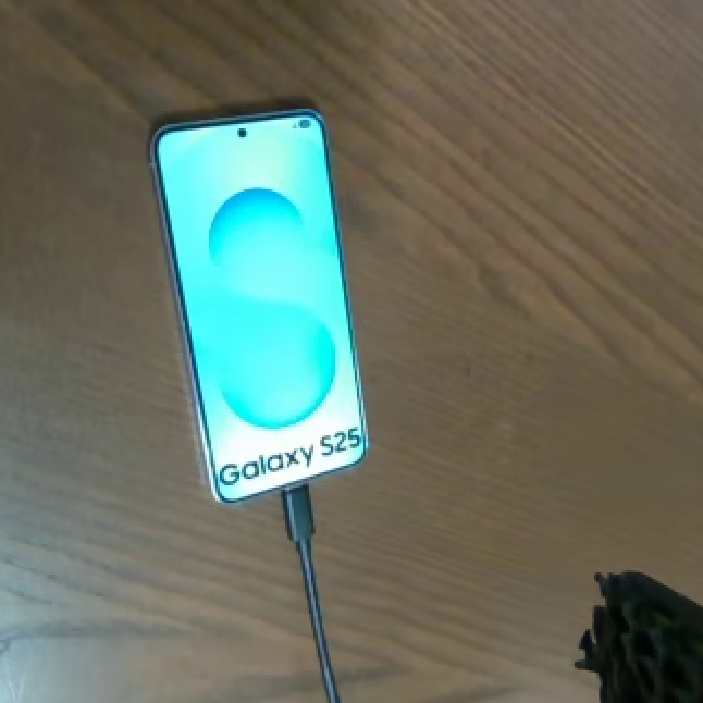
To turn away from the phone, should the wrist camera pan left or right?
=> Right.
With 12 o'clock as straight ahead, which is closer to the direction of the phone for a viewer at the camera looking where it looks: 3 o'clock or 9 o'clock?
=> 9 o'clock.
